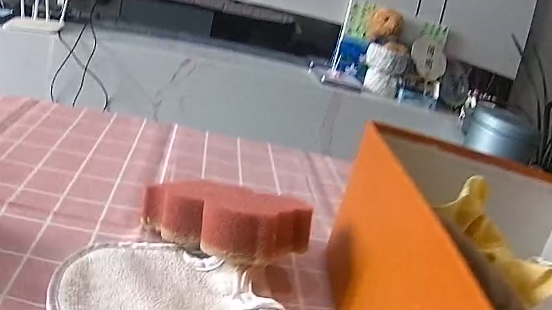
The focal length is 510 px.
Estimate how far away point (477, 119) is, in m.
1.40
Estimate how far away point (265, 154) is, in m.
0.58
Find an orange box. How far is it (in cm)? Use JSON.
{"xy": [404, 288], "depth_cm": 23.7}
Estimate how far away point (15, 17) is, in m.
1.62
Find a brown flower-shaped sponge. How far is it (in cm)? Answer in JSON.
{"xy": [246, 227], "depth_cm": 30.9}
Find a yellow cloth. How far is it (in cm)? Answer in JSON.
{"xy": [536, 281], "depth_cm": 26.3}
